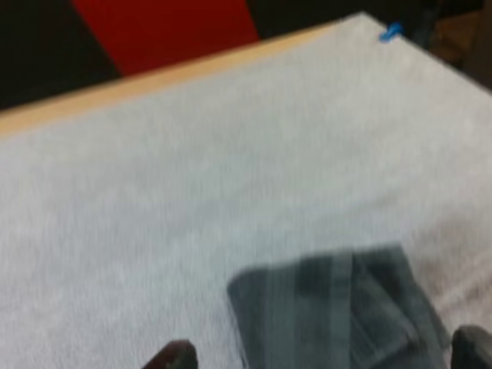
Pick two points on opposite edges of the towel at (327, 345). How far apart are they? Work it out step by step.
Physical size ≈ 15.5 cm
Edge pixels: (245, 362), (441, 323)
Apparent size = √((441 - 245)² + (362 - 323)²) = 200 px
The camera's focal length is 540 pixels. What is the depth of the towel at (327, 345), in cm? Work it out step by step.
Depth = focal length × physical size / apparent size = 540 × 15.5 / 200 = 41.9 cm
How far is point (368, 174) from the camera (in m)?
0.511
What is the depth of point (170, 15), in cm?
89.3
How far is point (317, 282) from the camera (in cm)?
43.8
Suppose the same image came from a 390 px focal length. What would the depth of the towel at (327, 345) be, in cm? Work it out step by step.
Depth = focal length × physical size / apparent size = 390 × 15.5 / 200 = 30.2 cm
